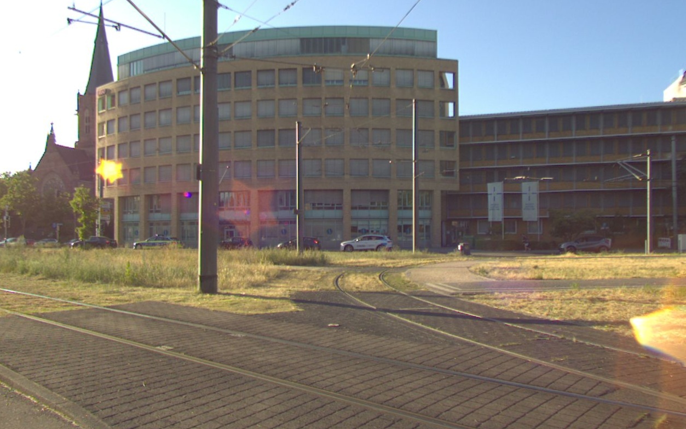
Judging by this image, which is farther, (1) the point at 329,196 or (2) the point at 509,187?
(2) the point at 509,187

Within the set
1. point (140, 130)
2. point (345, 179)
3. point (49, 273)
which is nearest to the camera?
point (49, 273)

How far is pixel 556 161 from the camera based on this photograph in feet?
227

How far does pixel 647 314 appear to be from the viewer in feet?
29.8

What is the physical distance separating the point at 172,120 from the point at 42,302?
5933cm

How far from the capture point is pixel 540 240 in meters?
69.4

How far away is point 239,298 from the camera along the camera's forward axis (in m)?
12.4

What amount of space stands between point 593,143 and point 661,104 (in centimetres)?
817

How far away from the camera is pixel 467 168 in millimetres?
71858

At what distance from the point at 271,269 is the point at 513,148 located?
5556 centimetres

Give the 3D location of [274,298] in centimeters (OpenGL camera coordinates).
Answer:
(-158, -186, -1239)

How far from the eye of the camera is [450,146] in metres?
72.6

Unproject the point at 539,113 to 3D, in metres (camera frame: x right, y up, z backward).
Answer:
(24.21, 12.08, -69.65)

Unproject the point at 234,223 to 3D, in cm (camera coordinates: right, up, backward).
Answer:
(-1327, -112, -6543)

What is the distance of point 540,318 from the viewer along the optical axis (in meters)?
9.48

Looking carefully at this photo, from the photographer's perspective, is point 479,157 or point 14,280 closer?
point 14,280

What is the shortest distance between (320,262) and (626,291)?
15.8m

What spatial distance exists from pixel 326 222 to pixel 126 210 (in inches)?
1123

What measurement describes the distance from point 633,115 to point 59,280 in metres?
67.3

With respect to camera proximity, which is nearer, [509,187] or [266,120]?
[266,120]

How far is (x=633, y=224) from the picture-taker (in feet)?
219

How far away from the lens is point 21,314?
33.2 ft

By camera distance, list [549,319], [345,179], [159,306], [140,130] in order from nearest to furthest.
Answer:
[549,319], [159,306], [345,179], [140,130]
